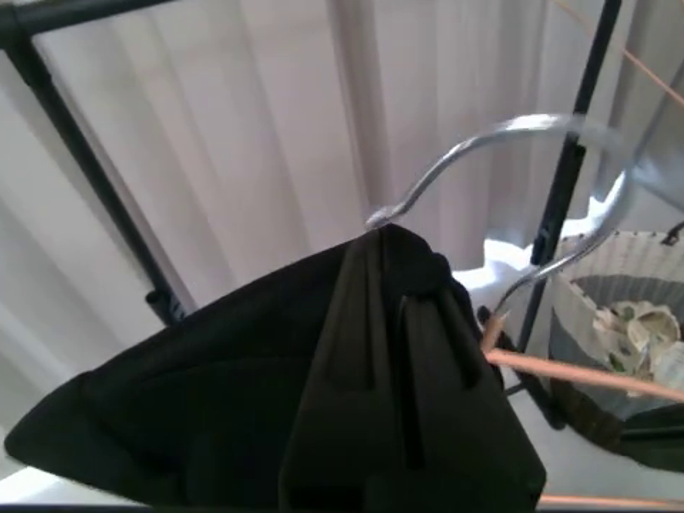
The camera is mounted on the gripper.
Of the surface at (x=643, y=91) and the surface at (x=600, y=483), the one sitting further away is the surface at (x=643, y=91).
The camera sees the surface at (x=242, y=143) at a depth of 114.2 cm.
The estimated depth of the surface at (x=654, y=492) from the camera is 107.2 cm.
